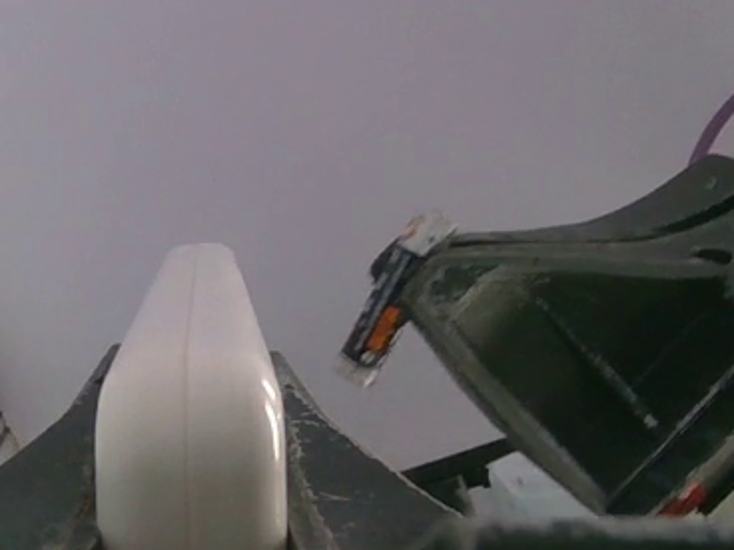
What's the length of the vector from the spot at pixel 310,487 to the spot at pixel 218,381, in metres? Approximately 0.016 m.
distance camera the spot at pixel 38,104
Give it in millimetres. The depth is 699 mm.
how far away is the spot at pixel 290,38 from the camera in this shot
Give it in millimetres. Close to 713 mm.
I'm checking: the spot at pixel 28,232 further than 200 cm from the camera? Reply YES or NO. NO.
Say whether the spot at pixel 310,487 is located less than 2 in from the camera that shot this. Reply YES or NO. NO.
